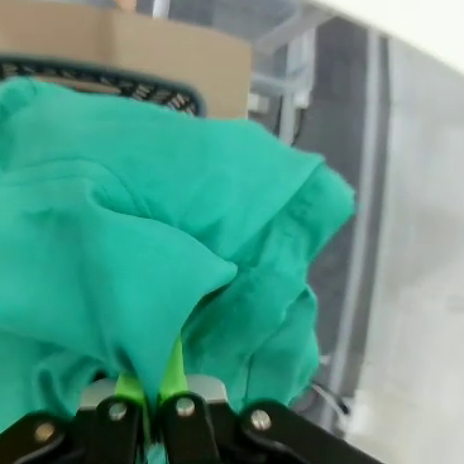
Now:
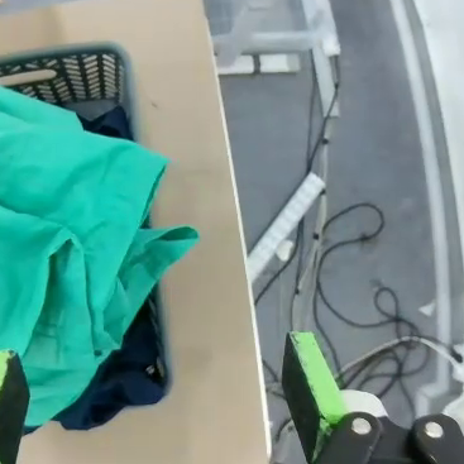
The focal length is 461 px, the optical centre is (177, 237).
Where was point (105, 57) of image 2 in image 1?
[178, 96]
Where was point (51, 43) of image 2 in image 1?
[103, 49]
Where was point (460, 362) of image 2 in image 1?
[346, 413]
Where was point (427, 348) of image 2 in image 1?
[317, 394]
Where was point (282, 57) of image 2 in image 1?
[255, 97]
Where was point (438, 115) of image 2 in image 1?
[380, 187]
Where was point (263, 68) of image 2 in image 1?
hidden
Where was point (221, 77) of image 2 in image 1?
hidden
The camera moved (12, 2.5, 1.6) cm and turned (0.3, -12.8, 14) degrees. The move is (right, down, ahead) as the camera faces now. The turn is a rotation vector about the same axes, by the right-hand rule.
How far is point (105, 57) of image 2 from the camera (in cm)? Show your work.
Match in image 1: (178, 96)
Lens distortion: too large to triangulate
Depth by eye: about 37.2 cm
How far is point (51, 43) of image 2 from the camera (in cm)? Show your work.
Match in image 1: (103, 49)
Lens distortion: too large to triangulate
Depth by eye: about 47.6 cm
